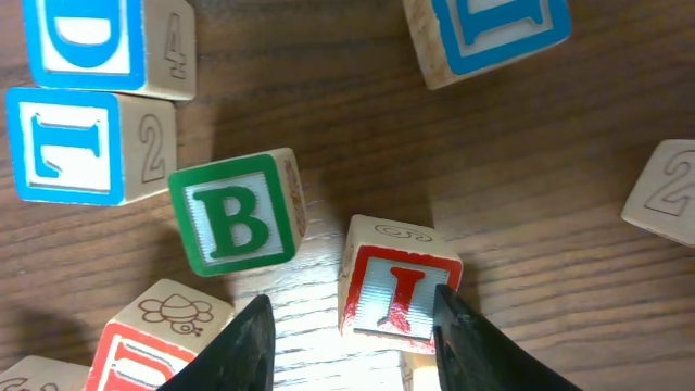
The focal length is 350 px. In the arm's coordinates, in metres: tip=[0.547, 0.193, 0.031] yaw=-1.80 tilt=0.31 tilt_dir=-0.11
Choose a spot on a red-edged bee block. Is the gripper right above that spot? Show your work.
Red-edged bee block: pixel (162, 327)
Spot straight below the gripper: (343, 318)
Offset right in the picture ≈ -0.055 m
Offset up in the picture ≈ -0.008 m
Picture right, in the arm's axes = (cos(yaw), sin(yaw)) = (cos(-1.80), sin(-1.80)) = (-0.227, -0.974)
Picture up, in the arm's axes = (-sin(yaw), cos(yaw)) = (0.974, -0.227)
Move = offset right × picture right + offset up × picture up = -0.055 × (-0.227, -0.974) + (-0.008) × (0.974, -0.227) = (0.005, 0.055) m
Target = tip + move = (0.547, 0.193) + (0.005, 0.055) = (0.552, 0.248) m
Length of the move = √(0.005² + 0.055²) = 0.055 m
Lined up (within 0.02 m)? 0.055 ≥ 0.02, so no
